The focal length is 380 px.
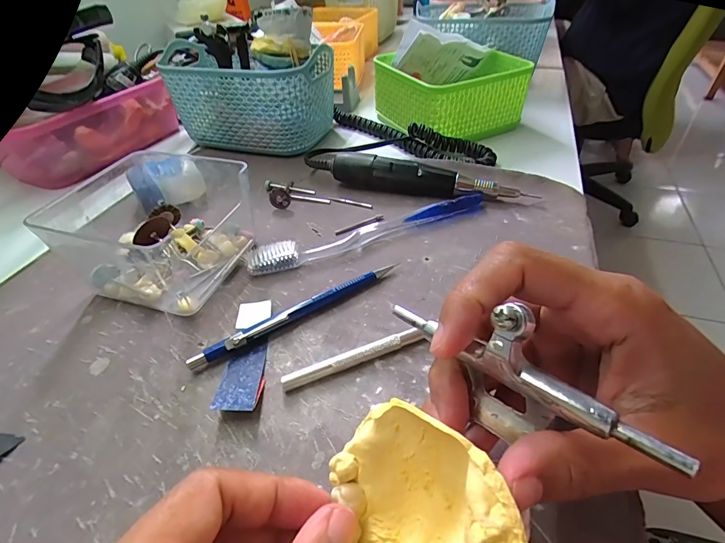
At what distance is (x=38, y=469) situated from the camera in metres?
0.176

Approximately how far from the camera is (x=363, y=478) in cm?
13.5

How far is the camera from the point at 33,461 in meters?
0.179

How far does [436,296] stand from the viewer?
0.243m

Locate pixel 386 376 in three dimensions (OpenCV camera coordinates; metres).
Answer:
(0.013, 0.056, 0.203)

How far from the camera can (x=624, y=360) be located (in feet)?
0.426

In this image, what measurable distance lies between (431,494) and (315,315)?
126 millimetres

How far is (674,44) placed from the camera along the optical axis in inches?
43.32

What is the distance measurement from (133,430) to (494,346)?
0.576 ft

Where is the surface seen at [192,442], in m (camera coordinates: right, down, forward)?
(-0.080, 0.081, 0.181)

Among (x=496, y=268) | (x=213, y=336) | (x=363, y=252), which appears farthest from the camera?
(x=363, y=252)

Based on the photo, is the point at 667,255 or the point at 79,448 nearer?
the point at 79,448

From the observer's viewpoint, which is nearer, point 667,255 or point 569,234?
point 569,234

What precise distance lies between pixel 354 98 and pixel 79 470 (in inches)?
17.89

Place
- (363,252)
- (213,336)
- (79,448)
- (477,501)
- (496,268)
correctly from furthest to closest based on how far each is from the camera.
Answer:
(363,252), (213,336), (79,448), (496,268), (477,501)

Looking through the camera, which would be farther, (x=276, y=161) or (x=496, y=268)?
(x=276, y=161)

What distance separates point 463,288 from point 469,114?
302mm

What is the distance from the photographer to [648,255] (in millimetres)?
1499

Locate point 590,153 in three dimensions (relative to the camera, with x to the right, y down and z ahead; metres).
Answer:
(1.299, -0.672, 2.180)

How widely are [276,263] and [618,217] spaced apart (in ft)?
5.699

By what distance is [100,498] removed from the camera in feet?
0.542

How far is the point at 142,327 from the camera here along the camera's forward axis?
0.236 meters

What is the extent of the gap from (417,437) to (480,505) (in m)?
0.033
